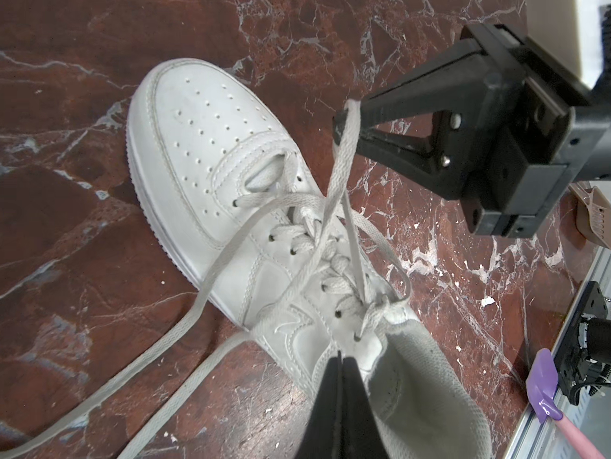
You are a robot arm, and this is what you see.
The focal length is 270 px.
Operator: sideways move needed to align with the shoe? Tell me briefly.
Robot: Something like 0.048 m to the left.
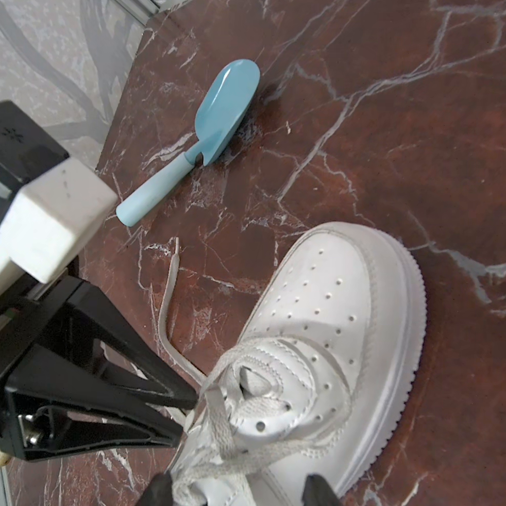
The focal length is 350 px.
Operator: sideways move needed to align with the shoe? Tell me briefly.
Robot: Something like 0.031 m to the right.
